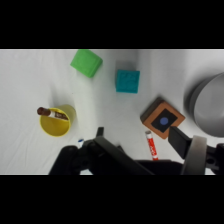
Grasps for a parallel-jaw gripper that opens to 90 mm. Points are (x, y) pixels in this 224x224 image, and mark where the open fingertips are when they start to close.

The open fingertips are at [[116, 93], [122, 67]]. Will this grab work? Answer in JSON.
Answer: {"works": true}

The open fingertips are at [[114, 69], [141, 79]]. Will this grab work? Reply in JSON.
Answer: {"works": true}

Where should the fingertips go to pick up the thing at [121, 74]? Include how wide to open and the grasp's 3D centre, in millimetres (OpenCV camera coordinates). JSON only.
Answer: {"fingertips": [[112, 80], [140, 82]], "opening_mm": 79, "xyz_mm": [39, -89, 337]}

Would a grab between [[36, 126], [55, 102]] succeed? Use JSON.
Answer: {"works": true}

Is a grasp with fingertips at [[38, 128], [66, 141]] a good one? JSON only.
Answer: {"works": false, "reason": "slips"}

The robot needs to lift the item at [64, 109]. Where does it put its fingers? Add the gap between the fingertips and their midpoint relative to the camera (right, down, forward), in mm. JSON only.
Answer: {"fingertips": [[39, 117], [72, 127]], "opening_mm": 90, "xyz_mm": [-150, 25, 320]}

